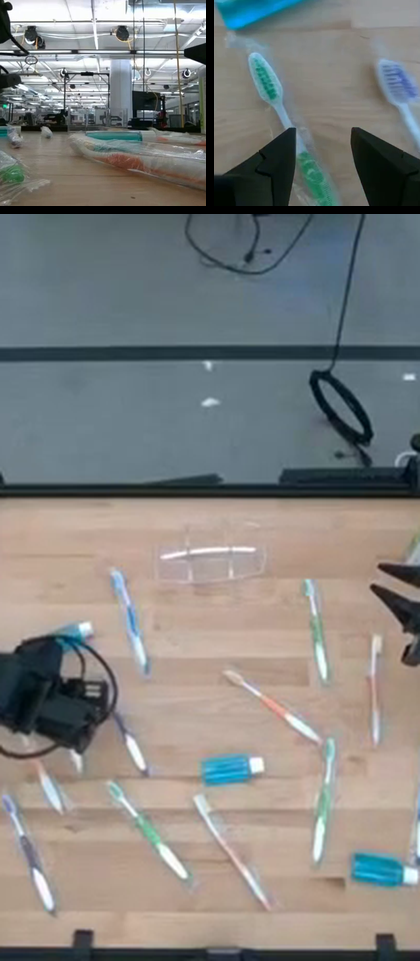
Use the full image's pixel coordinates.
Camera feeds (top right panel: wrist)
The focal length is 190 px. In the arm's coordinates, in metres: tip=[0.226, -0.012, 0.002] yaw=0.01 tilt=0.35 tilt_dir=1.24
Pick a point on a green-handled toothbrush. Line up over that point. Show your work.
Green-handled toothbrush: pixel (285, 120)
Going straight down, the gripper lands at: (317, 129)
Offset right in the image ≈ -0.020 m
Offset up in the image ≈ 0.006 m
Image right, in the arm's axes = (cos(yaw), sin(yaw)) = (cos(0.01), sin(0.01)) = (1.000, 0.010)
Image up, in the arm's axes = (-sin(yaw), cos(yaw)) = (-0.010, 1.000)
Move = offset right × image right + offset up × image up = -0.020 × (1.000, 0.010) + 0.006 × (-0.010, 1.000) = (-0.020, 0.006) m
Goal = tip + move = (0.226, -0.012) + (-0.020, 0.006) = (0.206, -0.006) m
Distance to move = √((-0.020)² + 0.006²) = 0.021 m
Lined up before moving (within 0.02 m)? 0.021 ≥ 0.02, so no
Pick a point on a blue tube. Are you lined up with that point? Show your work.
Blue tube: pixel (261, 2)
Going straight down, the gripper lands at: (317, 129)
Offset right in the image ≈ -0.034 m
Offset up in the image ≈ 0.078 m
Image right, in the arm's axes = (cos(yaw), sin(yaw)) = (cos(0.01), sin(0.01)) = (1.000, 0.010)
Image up, in the arm's axes = (-sin(yaw), cos(yaw)) = (-0.010, 1.000)
Move = offset right × image right + offset up × image up = -0.034 × (1.000, 0.010) + 0.078 × (-0.010, 1.000) = (-0.035, 0.078) m
Goal = tip + move = (0.226, -0.012) + (-0.035, 0.078) = (0.191, 0.066) m
Distance to move = √((-0.035)² + 0.078²) = 0.085 m
Lined up (within 0.02 m)? 0.085 ≥ 0.02, so no
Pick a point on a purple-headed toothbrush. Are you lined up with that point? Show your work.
Purple-headed toothbrush: pixel (395, 81)
Going straight down, the gripper lands at: (317, 129)
Offset right in the image ≈ 0.053 m
Offset up in the image ≈ 0.031 m
Image right, in the arm's axes = (cos(yaw), sin(yaw)) = (cos(0.01), sin(0.01)) = (1.000, 0.010)
Image up, in the arm's axes = (-sin(yaw), cos(yaw)) = (-0.010, 1.000)
Move = offset right × image right + offset up × image up = 0.053 × (1.000, 0.010) + 0.031 × (-0.010, 1.000) = (0.053, 0.032) m
Goal = tip + move = (0.226, -0.012) + (0.053, 0.032) = (0.279, 0.020) m
Distance to move = √(0.053² + 0.032²) = 0.062 m
Lined up (within 0.02 m)? 0.062 ≥ 0.02, so no
